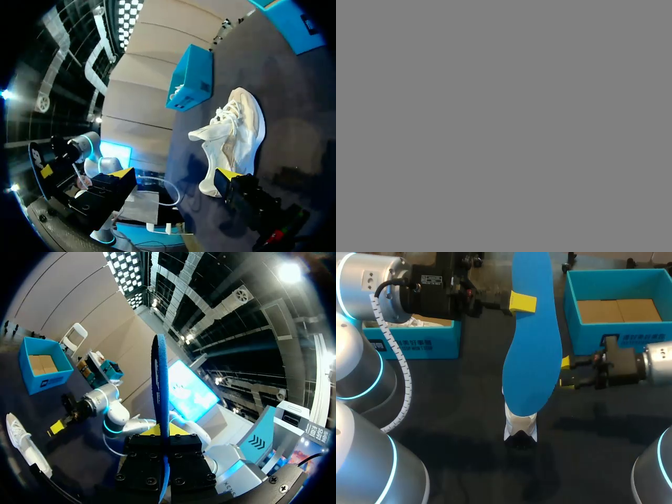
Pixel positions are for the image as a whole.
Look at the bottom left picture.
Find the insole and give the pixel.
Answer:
(160, 378)

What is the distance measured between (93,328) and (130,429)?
240.8 cm

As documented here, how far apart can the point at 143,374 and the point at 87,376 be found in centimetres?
114.8

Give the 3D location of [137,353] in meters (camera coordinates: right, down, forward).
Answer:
(-0.640, -0.570, 2.282)

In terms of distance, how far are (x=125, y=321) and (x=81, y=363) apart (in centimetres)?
145.5

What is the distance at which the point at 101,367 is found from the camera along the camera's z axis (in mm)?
1526

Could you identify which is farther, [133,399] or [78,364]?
[133,399]

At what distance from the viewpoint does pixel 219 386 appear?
28.395ft

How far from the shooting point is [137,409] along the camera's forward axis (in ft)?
7.230

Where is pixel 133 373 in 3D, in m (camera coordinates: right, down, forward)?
(-0.709, -0.151, 2.280)

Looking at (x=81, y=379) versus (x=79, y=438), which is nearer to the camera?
(x=79, y=438)

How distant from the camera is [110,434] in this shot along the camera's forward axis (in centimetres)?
41.7

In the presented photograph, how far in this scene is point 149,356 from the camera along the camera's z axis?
2293 millimetres

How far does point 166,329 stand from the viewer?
8468mm

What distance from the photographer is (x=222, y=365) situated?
7265mm

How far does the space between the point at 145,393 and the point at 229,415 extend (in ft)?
8.239

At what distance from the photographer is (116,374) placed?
1608 mm

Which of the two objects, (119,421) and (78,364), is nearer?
(119,421)
